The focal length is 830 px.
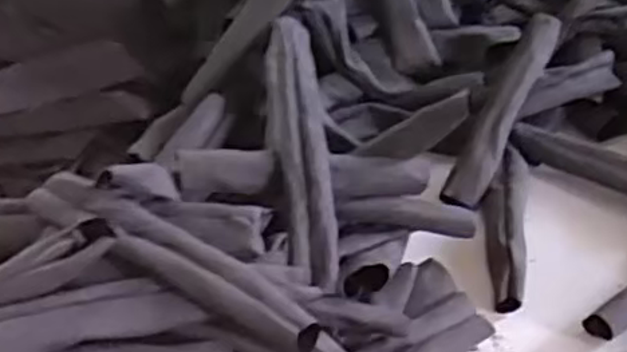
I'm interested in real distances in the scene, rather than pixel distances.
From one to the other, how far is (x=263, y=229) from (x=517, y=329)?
0.201 meters

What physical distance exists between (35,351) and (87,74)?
34.3 centimetres

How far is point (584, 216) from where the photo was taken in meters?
0.669

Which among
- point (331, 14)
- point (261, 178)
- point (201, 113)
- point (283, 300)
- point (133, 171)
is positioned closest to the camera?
point (283, 300)

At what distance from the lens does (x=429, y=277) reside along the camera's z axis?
575 mm

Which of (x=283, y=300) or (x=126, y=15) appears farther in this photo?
(x=126, y=15)

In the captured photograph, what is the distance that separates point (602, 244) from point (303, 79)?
275 mm

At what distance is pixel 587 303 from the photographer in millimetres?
593

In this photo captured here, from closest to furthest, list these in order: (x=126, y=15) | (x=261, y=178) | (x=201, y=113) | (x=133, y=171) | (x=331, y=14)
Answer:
1. (x=133, y=171)
2. (x=261, y=178)
3. (x=201, y=113)
4. (x=331, y=14)
5. (x=126, y=15)

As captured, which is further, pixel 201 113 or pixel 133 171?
pixel 201 113

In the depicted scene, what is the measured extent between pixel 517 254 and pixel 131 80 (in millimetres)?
361

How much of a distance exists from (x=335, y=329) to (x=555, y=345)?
6.44 inches

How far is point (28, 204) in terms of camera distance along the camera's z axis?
51.4cm

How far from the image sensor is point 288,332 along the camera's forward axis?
0.435 m

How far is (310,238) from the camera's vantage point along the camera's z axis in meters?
0.541

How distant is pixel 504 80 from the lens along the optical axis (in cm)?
70.5

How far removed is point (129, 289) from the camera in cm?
45.1

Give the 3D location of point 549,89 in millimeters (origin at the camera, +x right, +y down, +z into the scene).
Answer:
(207, -76, 720)

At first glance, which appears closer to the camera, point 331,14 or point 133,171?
point 133,171

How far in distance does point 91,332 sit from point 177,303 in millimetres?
46

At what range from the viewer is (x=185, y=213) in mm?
514

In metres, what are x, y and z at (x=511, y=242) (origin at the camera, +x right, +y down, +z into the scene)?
(0.146, 0.049, 0.604)

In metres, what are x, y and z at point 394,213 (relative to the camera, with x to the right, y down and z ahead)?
(0.059, 0.027, 0.604)
